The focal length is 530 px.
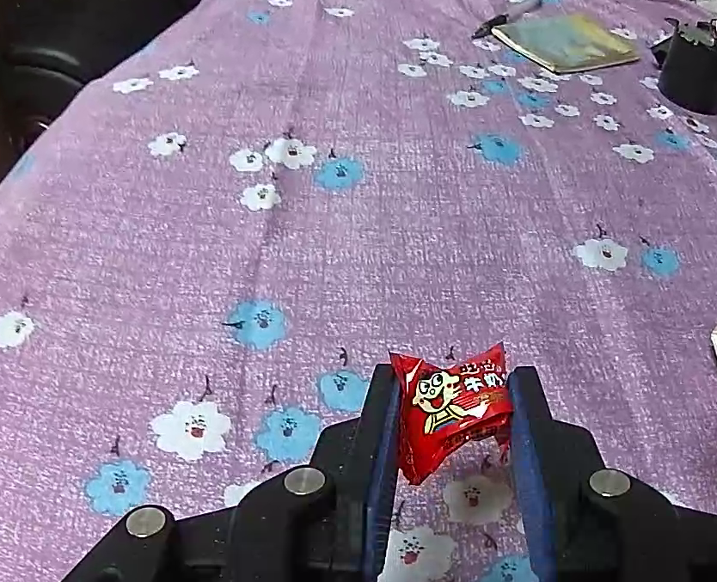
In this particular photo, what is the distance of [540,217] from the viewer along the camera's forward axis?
241 millimetres

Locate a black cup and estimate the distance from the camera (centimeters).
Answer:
(701, 71), 30.4 centimeters

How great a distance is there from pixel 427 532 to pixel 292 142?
0.205 metres

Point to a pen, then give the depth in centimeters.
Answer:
[489,26], 39.2 centimeters

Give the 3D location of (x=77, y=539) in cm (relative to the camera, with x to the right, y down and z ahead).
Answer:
(-9.5, 8.1, 14.2)

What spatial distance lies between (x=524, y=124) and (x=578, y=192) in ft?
0.227

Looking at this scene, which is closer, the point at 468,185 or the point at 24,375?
the point at 24,375

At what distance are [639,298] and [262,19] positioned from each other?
360 mm

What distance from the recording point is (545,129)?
0.957 feet

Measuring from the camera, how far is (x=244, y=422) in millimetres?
175

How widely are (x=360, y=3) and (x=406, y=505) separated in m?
0.430

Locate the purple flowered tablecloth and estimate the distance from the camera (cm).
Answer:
(375, 183), 25.6 cm

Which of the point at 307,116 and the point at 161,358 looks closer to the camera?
the point at 161,358

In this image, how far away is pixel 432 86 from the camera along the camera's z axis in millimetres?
326

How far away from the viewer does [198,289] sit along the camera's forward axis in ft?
0.695

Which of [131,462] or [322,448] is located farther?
[131,462]

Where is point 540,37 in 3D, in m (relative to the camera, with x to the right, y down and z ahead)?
(0.146, -0.210, 0.382)

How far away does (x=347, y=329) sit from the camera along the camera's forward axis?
0.201 meters

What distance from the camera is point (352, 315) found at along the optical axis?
0.675ft

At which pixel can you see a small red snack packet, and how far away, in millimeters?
(452, 411), 111 millimeters

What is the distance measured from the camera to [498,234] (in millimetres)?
234
